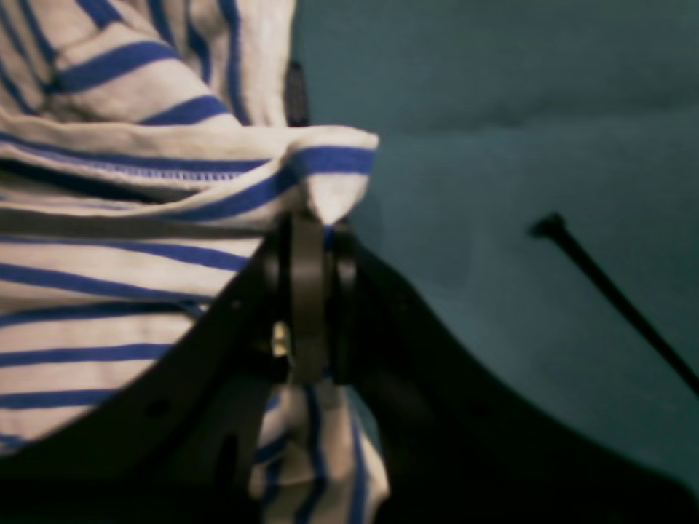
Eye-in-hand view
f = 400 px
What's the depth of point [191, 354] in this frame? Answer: About 6.9 centimeters
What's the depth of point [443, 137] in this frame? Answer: About 12.5 centimeters
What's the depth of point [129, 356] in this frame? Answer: About 12.6 centimeters
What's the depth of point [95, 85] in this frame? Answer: About 11.1 centimeters
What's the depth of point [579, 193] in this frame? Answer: About 12.3 centimeters
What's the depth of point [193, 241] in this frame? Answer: About 12.0 centimeters
